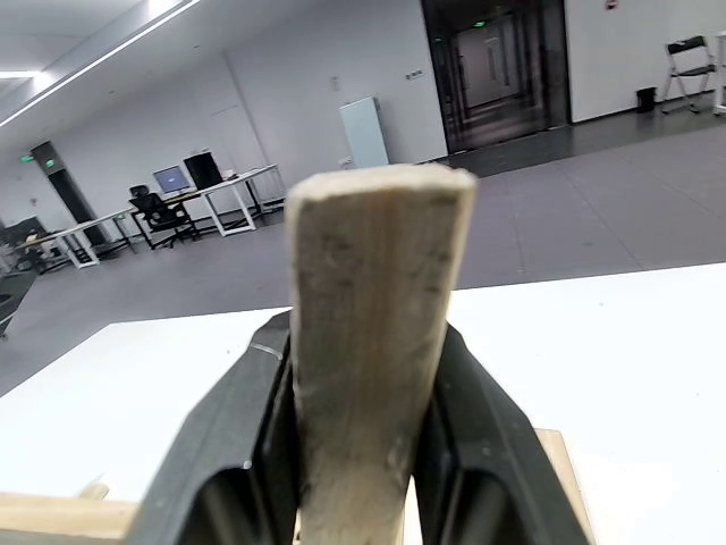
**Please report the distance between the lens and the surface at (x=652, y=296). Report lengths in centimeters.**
34.4 centimeters

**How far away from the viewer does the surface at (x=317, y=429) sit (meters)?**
0.062 meters

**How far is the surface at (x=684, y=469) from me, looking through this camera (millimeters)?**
205 millimeters

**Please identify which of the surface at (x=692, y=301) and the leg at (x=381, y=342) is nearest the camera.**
the leg at (x=381, y=342)

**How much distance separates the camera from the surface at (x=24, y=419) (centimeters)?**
48.3 centimeters

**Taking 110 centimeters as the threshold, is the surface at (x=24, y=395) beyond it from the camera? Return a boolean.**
false

